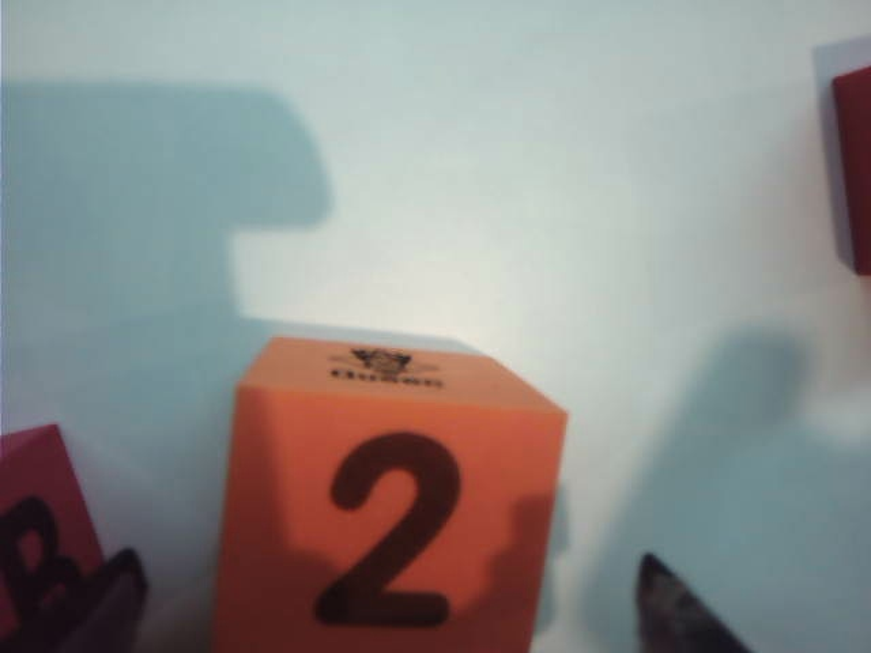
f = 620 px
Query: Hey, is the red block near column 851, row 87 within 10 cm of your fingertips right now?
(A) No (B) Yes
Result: A
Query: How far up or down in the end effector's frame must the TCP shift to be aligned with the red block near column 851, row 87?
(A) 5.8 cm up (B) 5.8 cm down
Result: A
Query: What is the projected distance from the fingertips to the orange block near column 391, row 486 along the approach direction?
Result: 0.6 cm
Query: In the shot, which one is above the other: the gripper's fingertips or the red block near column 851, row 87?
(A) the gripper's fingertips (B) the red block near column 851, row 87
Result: B
